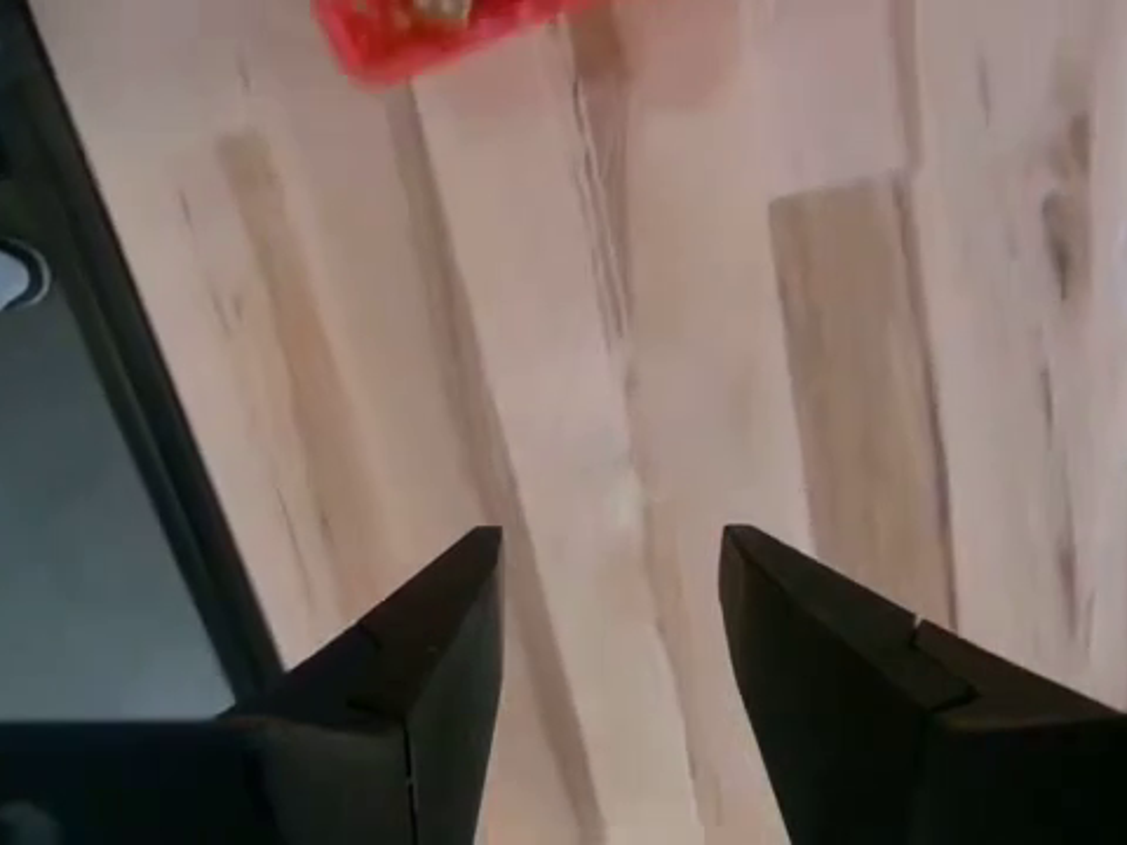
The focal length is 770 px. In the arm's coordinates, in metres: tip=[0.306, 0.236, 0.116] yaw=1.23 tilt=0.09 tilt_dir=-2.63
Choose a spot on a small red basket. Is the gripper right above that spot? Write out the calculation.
Small red basket: at (386, 48)
Where the gripper would land: (616, 360)
Gap right in the picture ≈ -0.051 m
Gap up in the picture ≈ 0.078 m
Picture right, in the arm's axes = (cos(yaw), sin(yaw)) = (cos(1.23), sin(1.23)) = (0.334, 0.942)
Picture up, in the arm's axes = (-sin(yaw), cos(yaw)) = (-0.942, 0.334)
Move = gap right × picture right + gap up × picture up = -0.051 × (0.334, 0.942) + 0.078 × (-0.942, 0.334) = (-0.091, -0.022) m
New position = tip + move = (0.306, 0.236) + (-0.091, -0.022) = (0.215, 0.214) m
Length of the move = √((-0.091)² + (-0.022)²) = 0.094 m
Lined up (within 0.02 m)? 0.094 ≥ 0.02, so no
